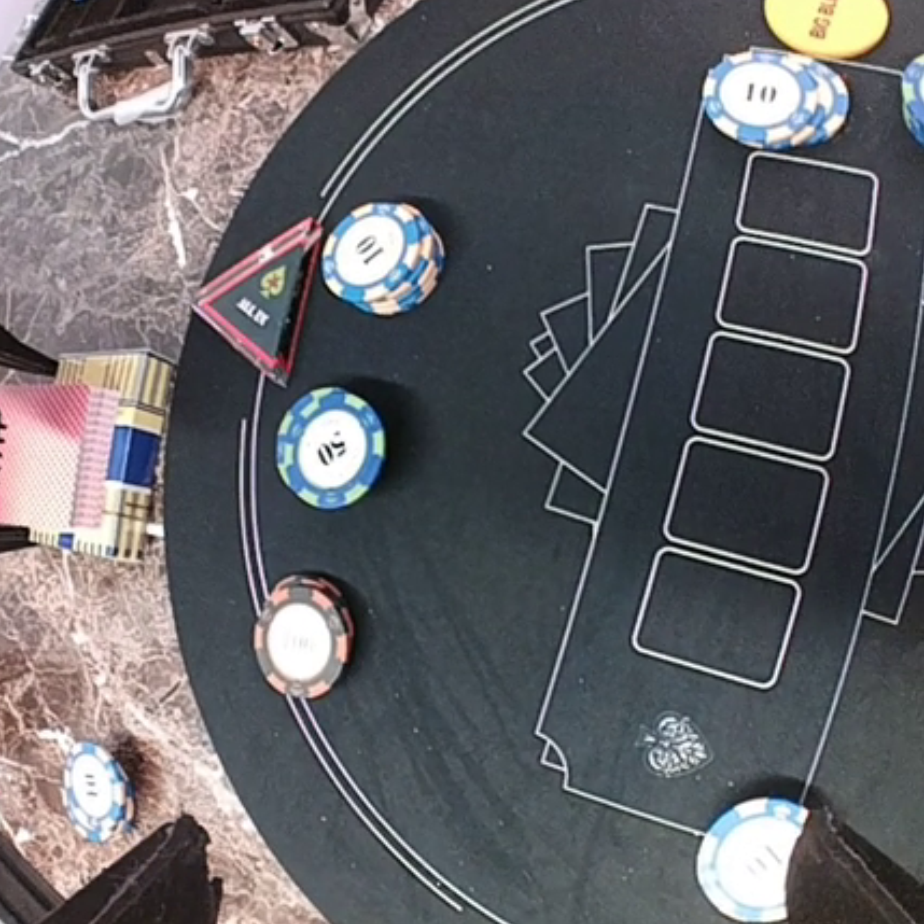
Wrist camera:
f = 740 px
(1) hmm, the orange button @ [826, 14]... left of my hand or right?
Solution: right
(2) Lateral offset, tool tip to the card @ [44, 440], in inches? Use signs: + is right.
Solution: -8
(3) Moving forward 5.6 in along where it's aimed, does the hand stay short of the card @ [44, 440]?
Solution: yes
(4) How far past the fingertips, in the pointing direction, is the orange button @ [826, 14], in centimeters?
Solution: 22
